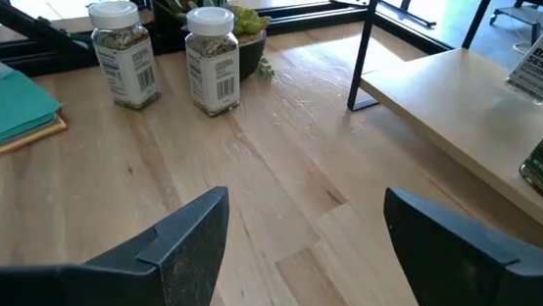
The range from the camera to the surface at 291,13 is 59.0 cm.
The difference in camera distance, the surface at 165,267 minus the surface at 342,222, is -20.5 cm.
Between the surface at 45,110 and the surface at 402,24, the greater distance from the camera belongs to the surface at 402,24.
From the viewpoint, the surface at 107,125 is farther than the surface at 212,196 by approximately 24.6 cm.
